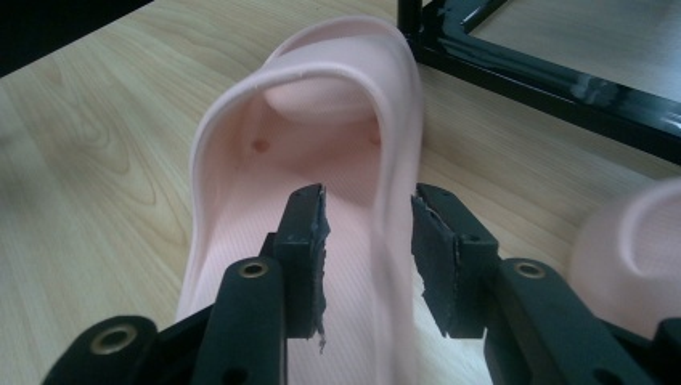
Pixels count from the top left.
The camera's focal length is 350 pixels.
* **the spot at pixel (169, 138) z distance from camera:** 23 cm
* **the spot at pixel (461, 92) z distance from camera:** 22 cm
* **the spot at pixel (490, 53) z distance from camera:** 22 cm
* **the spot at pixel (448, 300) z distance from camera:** 8 cm
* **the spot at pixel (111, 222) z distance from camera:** 20 cm
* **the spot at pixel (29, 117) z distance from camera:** 27 cm
